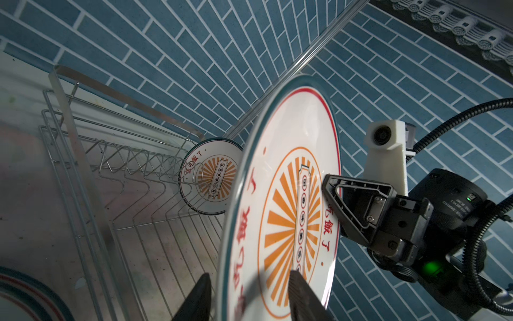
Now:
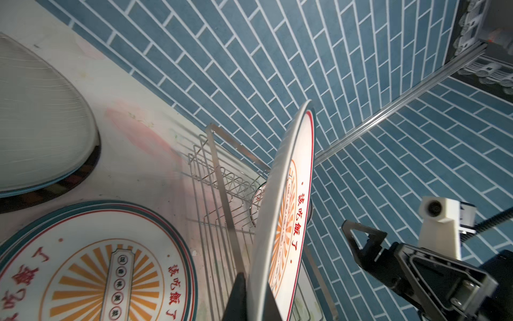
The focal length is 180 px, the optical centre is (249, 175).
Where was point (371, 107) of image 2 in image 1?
[301, 42]
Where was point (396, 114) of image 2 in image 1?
[325, 49]
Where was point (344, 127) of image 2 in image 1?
[275, 69]
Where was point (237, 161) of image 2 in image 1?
[154, 126]
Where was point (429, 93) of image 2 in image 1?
[352, 23]
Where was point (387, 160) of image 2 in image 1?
hidden
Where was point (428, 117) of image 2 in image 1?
[352, 50]
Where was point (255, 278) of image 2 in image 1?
moved
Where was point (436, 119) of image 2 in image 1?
[359, 52]
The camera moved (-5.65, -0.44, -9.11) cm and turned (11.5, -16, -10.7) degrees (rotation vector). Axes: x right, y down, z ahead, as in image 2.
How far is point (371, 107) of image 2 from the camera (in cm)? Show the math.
In image 1: (301, 42)
Lens distortion: small, but non-square pixels can throw off triangulation
Estimated depth ~ 78.4 cm
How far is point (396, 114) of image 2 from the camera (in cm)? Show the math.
In image 1: (325, 49)
Lens distortion: small, but non-square pixels can throw off triangulation
Estimated depth ~ 78.4 cm
